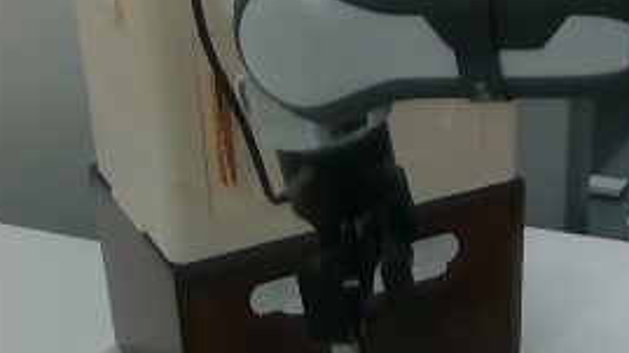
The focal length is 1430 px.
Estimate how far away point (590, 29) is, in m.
0.66
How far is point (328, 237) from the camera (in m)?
0.93
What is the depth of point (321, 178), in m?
0.91
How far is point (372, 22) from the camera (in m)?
0.71
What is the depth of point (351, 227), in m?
0.93
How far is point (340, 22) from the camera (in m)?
0.72
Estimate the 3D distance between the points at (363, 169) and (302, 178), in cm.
3.9
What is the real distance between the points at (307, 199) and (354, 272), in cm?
6.1
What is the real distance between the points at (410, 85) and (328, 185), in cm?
18.6
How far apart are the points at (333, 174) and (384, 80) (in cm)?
17.4
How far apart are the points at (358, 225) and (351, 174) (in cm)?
4.8
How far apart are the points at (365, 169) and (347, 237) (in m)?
0.05
